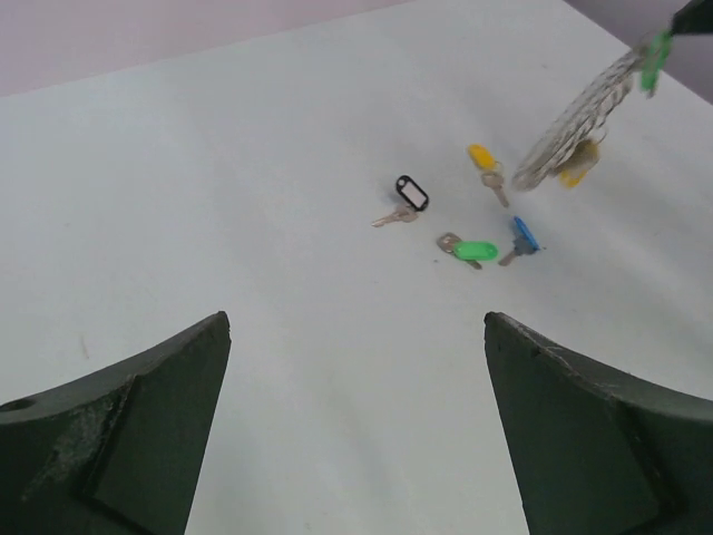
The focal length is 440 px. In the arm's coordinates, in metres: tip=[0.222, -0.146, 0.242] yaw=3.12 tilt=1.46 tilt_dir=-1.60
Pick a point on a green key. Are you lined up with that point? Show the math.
Green key: pixel (466, 251)
Where the gripper would land if lowered vertically: (340, 452)
Offset right in the image ≈ 0.127 m
Offset up in the image ≈ 0.195 m
Image right, in the arm's axes = (cos(yaw), sin(yaw)) = (cos(3.12), sin(3.12)) = (-1.000, 0.022)
Image up, in the arm's axes = (-sin(yaw), cos(yaw)) = (-0.022, -1.000)
Move = offset right × image right + offset up × image up = 0.127 × (-1.000, 0.022) + 0.195 × (-0.022, -1.000) = (-0.131, -0.192) m
New position = tip + move = (0.222, -0.146) + (-0.131, -0.192) = (0.091, -0.338) m
Distance to move = √((-0.131)² + (-0.192)²) = 0.232 m
Lined up (within 0.02 m)? 0.232 ≥ 0.02, so no
